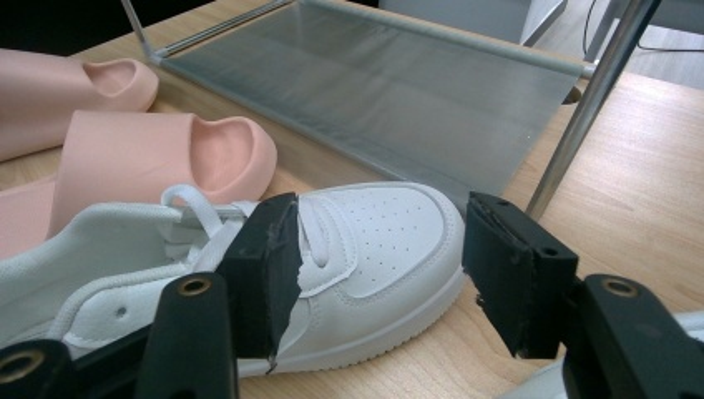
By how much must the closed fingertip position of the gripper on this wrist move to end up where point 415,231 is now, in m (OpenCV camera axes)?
(0.025, 0.011, 0.080)

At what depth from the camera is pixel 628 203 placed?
0.273m

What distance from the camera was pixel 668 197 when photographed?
27.5 centimetres

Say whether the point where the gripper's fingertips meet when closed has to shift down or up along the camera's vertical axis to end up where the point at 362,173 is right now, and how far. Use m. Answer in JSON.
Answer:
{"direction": "up", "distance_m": 0.028}

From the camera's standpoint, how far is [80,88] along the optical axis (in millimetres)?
336

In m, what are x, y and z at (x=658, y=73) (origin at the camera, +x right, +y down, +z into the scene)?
(1.344, -0.547, 1.569)

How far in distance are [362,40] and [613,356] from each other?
47.6 centimetres

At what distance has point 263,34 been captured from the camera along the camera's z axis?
0.497m

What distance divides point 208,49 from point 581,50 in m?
1.857

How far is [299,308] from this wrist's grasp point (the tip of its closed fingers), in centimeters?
7.2

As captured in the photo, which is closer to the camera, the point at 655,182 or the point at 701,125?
the point at 655,182

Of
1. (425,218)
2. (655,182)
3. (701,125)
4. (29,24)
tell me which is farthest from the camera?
(29,24)

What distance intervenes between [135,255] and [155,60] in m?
0.363

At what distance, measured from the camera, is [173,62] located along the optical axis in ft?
1.485

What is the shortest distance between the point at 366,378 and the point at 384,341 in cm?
2.5

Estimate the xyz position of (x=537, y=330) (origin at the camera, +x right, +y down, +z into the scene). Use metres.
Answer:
(0.038, 0.027, 0.073)

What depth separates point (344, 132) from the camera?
34.3cm

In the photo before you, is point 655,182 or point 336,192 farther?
point 655,182

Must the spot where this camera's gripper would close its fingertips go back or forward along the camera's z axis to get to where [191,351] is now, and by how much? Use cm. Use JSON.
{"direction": "back", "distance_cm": 5.9}

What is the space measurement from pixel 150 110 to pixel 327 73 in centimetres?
19.9

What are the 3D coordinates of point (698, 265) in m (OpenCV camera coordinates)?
(0.228, 0.043, 0.236)

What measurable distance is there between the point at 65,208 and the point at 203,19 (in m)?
0.443

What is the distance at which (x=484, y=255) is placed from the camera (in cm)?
9.0

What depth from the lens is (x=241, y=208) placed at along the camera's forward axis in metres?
0.174

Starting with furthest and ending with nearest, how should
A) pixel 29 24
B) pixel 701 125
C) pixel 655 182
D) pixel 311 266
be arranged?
pixel 29 24
pixel 701 125
pixel 655 182
pixel 311 266

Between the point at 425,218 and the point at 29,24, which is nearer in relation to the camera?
the point at 425,218

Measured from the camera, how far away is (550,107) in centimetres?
35.5
